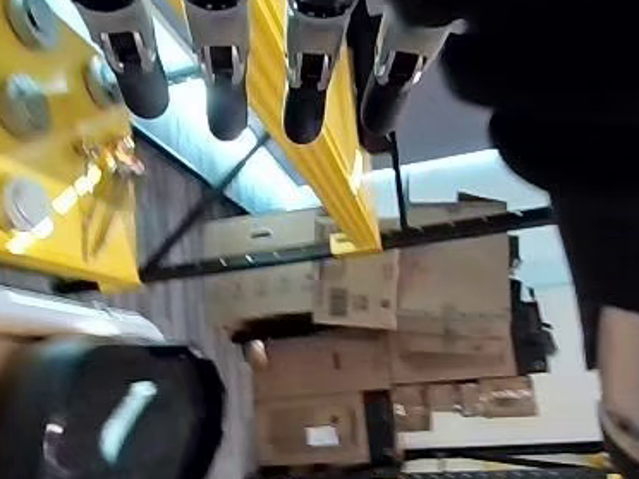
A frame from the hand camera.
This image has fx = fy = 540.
Depth check: which is nearer the camera, point (371, 424) or point (406, 278)?
1: point (371, 424) 2: point (406, 278)
2: point (406, 278)
If I'm looking through this camera, how far away is point (419, 60)?
1: 4 in 2: 6 in 3: 2 in 4: 1 in
2: 6 in
how far away is point (237, 84) from the camera in this shot
1: 6 in 2: 10 in
1: 6 in
What's the distance from my viewpoint to point (14, 359)?
1: 11 in 2: 17 in
1: 11 in
please estimate depth for point (12, 24)
1: 58 in 2: 16 in 3: 9 in 4: 31 in
4: 31 in
Between point (406, 278) and point (12, 24), how far is it?
1: 9 in 2: 4 in 3: 21 in 4: 45 in
4: 45 in
If I drew a straight line from point (57, 428) to point (419, 60), how long would it be?
1: 21 in 2: 14 in 3: 32 in 4: 10 in
4: 10 in
Depth to point (57, 428), please.
1: 16 in 2: 10 in 3: 7 in 4: 23 in
2: 10 in
